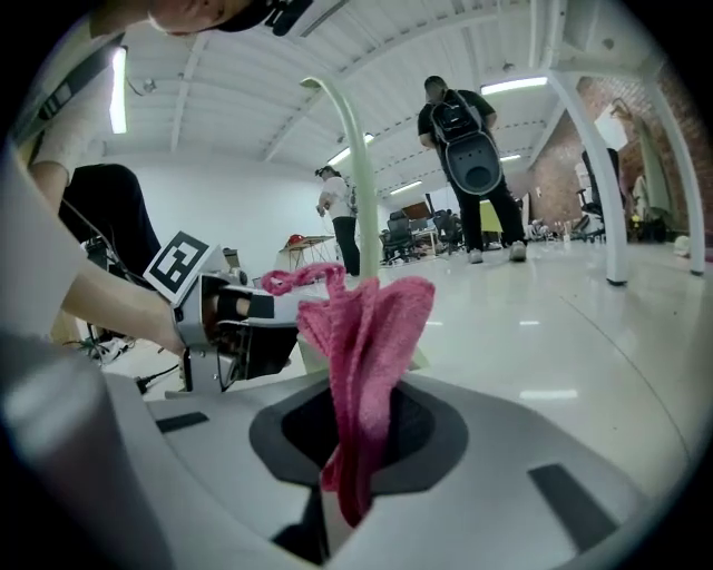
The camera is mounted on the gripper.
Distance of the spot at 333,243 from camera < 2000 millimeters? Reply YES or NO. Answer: NO
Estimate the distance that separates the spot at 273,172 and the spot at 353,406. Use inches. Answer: Estimated: 166.6 inches.
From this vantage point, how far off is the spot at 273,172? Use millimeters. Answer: Maybe 2952 millimeters.
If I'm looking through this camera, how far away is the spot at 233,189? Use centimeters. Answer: Roughly 235.7 centimeters.
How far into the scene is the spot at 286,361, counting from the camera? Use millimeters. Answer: 185 millimeters from the camera.
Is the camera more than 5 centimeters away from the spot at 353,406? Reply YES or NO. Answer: YES
